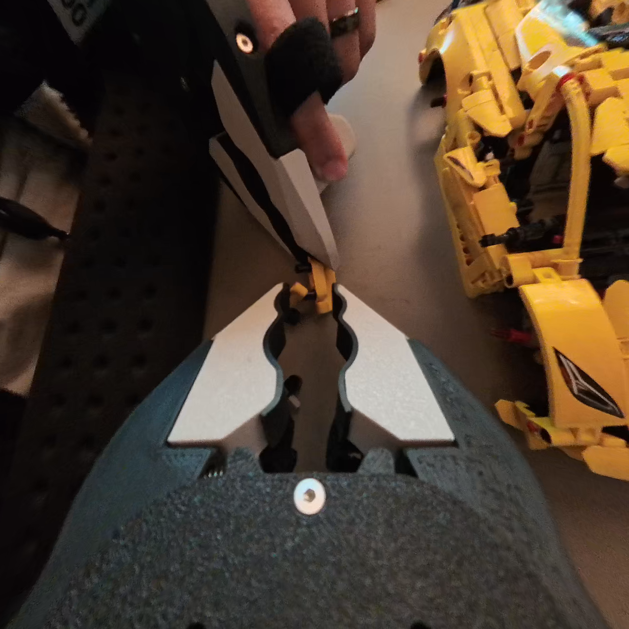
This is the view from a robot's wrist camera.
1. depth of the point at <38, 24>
The point at <38, 24> has a depth from the camera of 10.4 cm.
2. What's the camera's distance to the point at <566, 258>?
The scene depth at the point at <566, 258> is 10.7 cm.
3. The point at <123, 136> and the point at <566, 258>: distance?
Between the point at <123, 136> and the point at <566, 258>, the distance is 28.3 cm.
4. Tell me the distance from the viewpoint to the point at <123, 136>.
The scene depth at the point at <123, 136> is 19.7 cm.
